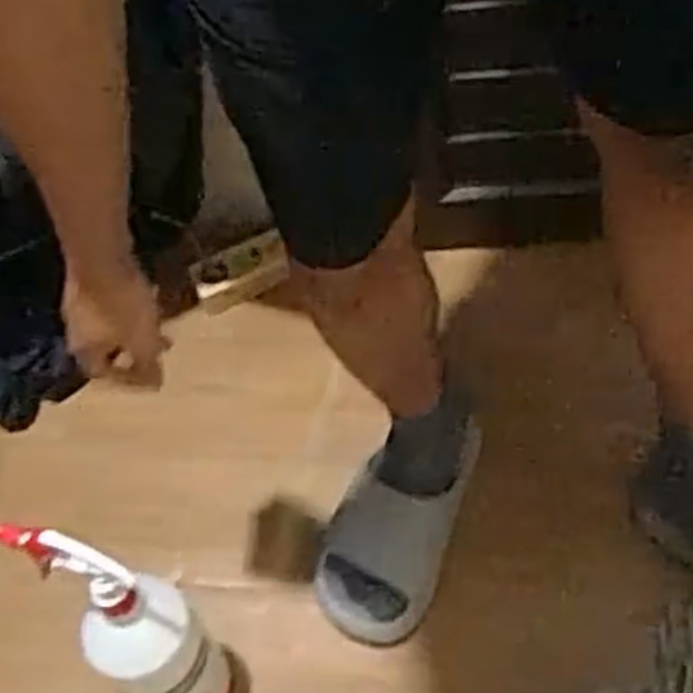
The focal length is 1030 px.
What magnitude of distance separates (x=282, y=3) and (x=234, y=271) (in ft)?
2.317

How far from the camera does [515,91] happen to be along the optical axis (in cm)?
76.5

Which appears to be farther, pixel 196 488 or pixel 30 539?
pixel 196 488

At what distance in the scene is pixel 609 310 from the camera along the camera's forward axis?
1.110m

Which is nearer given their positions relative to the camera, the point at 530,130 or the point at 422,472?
the point at 530,130

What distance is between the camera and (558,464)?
1078 millimetres

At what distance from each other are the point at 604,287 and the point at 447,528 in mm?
313

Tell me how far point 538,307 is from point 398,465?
24.0cm

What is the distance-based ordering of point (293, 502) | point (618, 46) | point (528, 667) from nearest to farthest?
point (618, 46)
point (528, 667)
point (293, 502)

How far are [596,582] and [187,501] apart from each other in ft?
1.432

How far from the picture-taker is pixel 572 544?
40.94 inches

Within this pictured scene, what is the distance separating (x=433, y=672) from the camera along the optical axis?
988 mm

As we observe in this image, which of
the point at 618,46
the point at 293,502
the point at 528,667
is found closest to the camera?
the point at 618,46

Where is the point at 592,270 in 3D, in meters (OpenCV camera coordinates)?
(0.270, -0.084, 1.118)

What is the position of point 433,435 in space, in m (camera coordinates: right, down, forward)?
(0.091, 0.092, 1.069)

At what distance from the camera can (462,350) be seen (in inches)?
43.90

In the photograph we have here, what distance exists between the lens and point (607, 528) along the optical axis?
3.413 ft

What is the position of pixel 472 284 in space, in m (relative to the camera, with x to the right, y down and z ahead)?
(0.140, -0.069, 1.134)

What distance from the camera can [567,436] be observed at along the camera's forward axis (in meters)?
1.087

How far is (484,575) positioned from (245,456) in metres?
0.291

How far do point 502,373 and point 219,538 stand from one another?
34.7cm

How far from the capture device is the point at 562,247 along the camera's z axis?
1130 mm

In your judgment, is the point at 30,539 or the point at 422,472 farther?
the point at 422,472
